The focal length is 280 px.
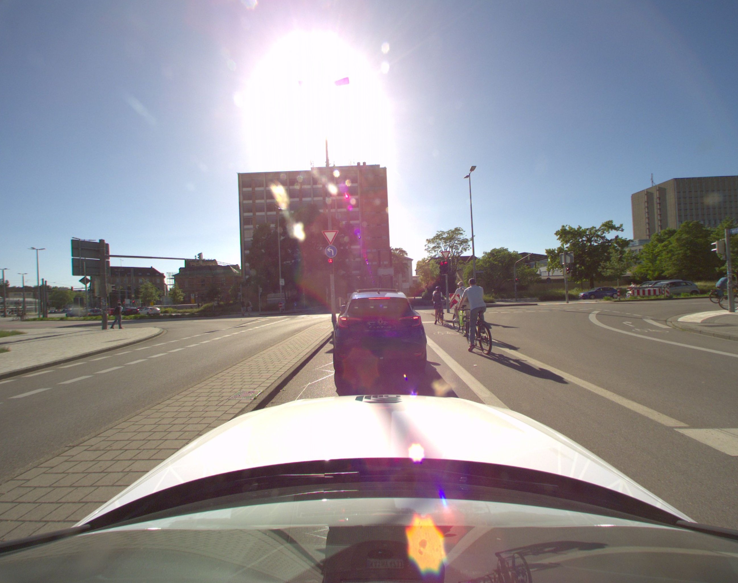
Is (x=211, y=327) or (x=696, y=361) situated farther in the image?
(x=211, y=327)

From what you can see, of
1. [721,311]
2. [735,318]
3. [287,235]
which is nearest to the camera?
[735,318]

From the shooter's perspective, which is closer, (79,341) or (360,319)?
(360,319)

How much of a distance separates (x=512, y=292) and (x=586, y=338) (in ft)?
133

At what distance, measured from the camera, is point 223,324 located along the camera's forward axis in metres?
18.0

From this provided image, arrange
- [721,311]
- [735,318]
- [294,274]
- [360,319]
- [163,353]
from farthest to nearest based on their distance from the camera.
[294,274] → [721,311] → [735,318] → [163,353] → [360,319]

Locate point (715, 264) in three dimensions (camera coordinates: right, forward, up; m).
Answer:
(55.09, 42.94, 4.26)

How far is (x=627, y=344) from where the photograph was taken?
7.29m

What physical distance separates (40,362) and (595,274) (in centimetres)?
6413

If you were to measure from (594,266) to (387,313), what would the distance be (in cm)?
4969

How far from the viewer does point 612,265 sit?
118 ft

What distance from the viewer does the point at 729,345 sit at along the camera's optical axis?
21.8ft

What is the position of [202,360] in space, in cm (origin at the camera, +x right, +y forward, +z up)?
(-413, 698, -169)

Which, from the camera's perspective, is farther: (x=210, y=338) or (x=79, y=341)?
(x=79, y=341)

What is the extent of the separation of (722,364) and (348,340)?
7.18 m

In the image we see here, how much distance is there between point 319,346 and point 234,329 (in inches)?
352

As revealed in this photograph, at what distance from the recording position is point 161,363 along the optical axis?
6941mm

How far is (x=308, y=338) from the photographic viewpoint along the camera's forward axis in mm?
8629

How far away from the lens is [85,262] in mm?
19113

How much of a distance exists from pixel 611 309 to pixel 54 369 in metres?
22.4

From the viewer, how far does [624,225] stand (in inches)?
1656

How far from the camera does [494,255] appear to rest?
44082mm

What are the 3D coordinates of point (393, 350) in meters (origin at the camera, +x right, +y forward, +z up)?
(0.42, 4.85, -1.02)
